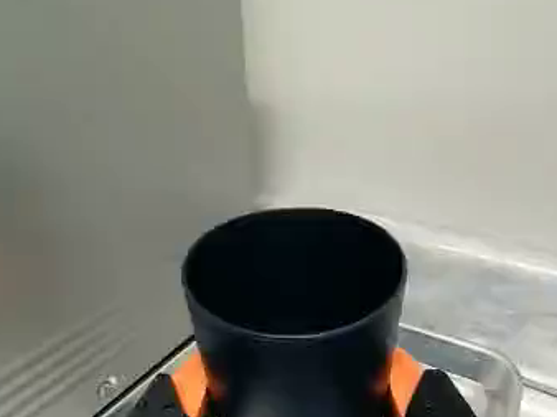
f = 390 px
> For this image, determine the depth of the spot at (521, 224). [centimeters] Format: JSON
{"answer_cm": 29.7}
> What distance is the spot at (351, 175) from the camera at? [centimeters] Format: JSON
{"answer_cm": 36.4}
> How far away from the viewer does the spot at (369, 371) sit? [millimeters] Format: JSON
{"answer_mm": 113}
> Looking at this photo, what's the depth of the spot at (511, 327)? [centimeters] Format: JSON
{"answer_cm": 29.3}
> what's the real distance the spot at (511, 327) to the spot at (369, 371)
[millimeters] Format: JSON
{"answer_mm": 243}
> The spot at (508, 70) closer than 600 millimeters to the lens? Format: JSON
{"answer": true}
